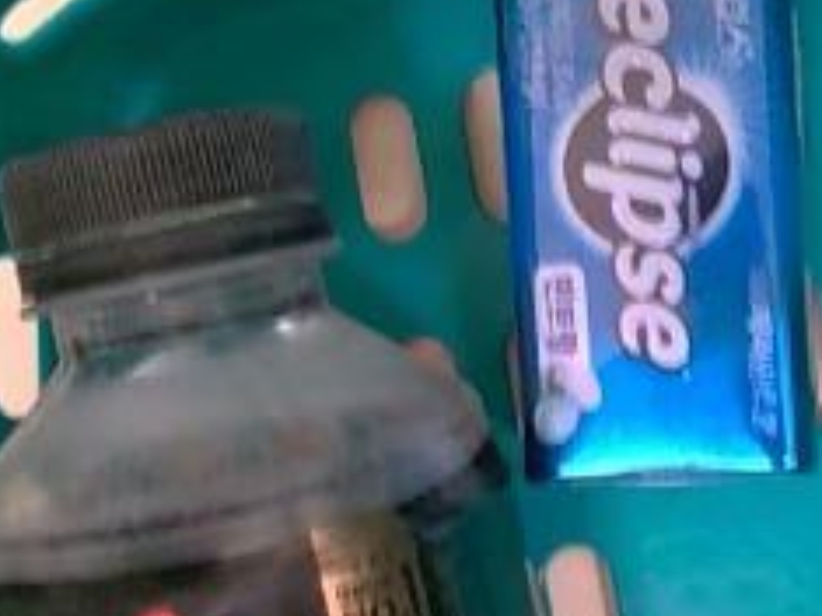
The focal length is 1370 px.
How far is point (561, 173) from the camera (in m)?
0.181
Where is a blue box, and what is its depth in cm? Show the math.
Pixel: (641, 1)
Opposite edges: (507, 189), (800, 172)
Size in pixels = sqrt((800 - 507)^2 + (189 - 172)^2) = 293 px
True size: about 3.8 cm
Depth = focal length * true size / size in pixels = 1370 * 3.8 / 293 = 17.8 cm
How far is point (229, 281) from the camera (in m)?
0.163
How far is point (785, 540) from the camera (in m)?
0.203
